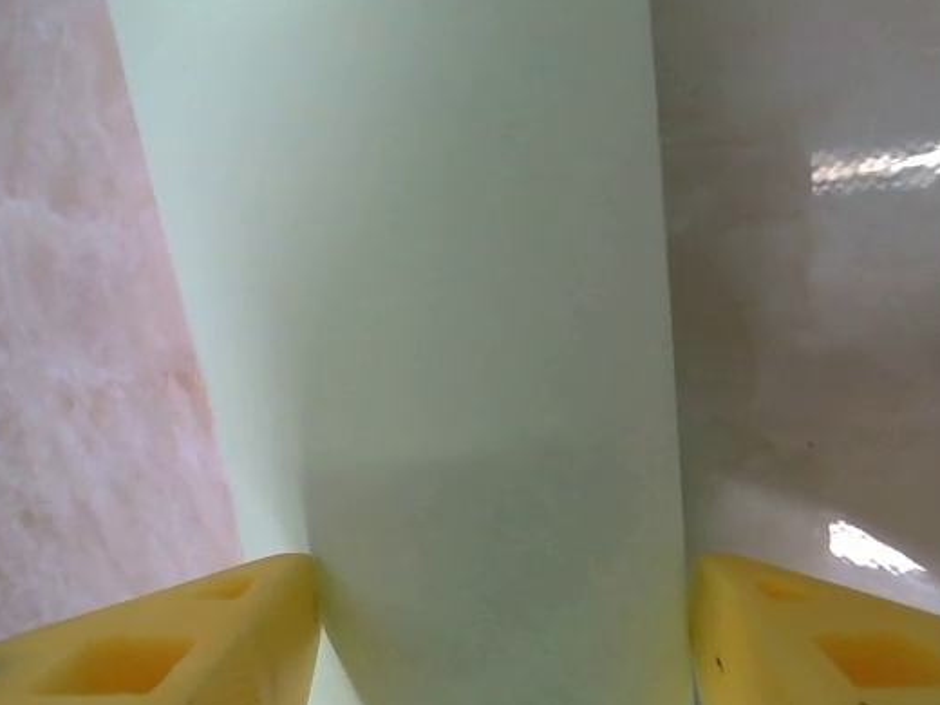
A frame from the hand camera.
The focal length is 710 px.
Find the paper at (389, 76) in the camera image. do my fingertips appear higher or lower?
lower
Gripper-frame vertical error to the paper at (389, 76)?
up by 62 mm
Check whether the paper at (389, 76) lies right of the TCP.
no
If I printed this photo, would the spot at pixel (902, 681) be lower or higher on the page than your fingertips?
lower
